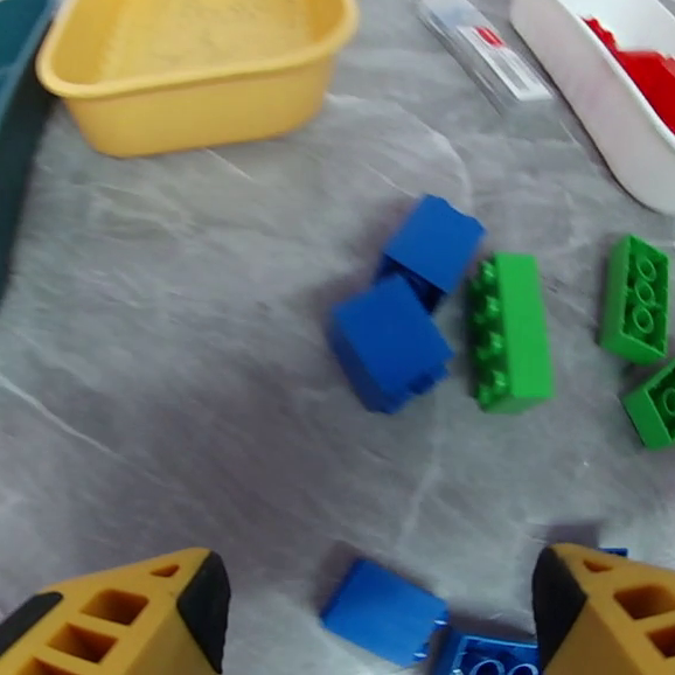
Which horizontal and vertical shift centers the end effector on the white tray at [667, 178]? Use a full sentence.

Move the gripper 0.165 m to the right and 0.053 m up.

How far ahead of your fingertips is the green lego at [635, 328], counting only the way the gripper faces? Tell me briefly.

Around 0.136 m forward.

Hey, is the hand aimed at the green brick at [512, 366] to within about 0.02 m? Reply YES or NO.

NO

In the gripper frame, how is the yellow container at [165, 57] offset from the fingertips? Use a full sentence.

You'd move 0.140 m to the left, 0.123 m up and 0.245 m forward.

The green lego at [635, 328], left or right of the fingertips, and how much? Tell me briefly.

Around 0.122 m to the right.

